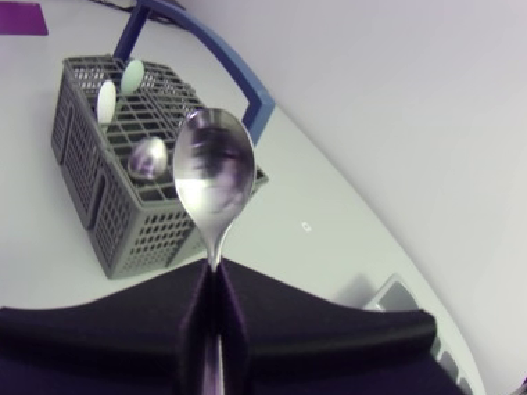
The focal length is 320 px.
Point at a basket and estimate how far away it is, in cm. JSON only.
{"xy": [133, 169], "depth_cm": 22.5}
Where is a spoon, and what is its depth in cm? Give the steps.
Pixel: (212, 176)
Opposite edges: (176, 189), (251, 189)
Size in pixels = 251 - 176 = 75 px
Physical size: about 2.6 cm
Depth = focal length * physical size / size in pixels = 320 * 2.6 / 75 = 11.1 cm
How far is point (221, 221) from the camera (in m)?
0.106
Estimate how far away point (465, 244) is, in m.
0.505
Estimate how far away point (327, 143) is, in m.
0.742
